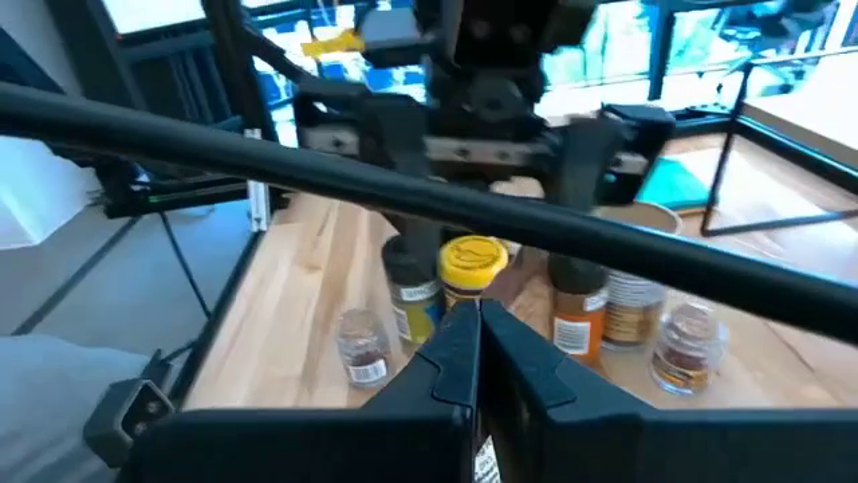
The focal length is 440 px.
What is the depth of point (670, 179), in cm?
54.7
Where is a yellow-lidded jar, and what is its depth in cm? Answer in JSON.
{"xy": [475, 256], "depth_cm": 30.6}
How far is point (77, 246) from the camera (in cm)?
212.0
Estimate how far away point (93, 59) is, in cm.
226.8
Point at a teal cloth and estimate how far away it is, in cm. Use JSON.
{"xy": [675, 189], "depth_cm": 52.6}
